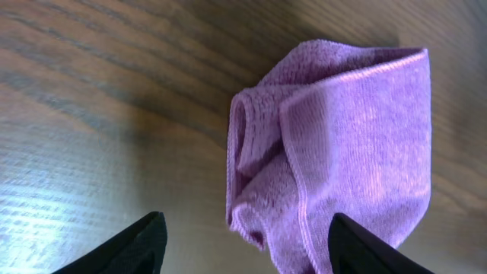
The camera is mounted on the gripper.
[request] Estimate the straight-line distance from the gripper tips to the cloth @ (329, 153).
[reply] 3.0 in
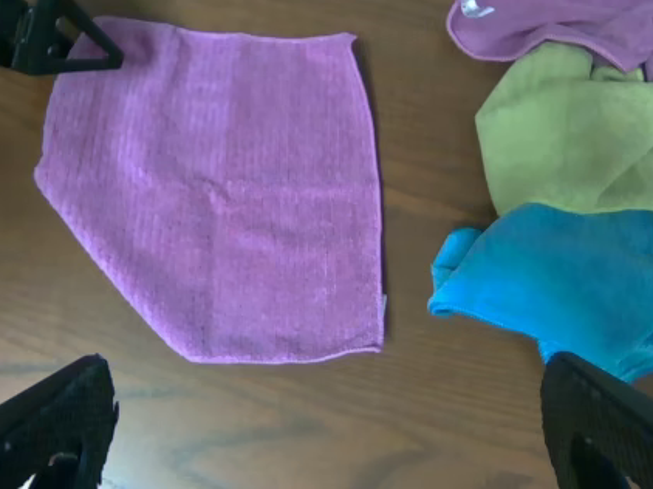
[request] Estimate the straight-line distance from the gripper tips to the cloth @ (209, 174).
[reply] 14.1 in
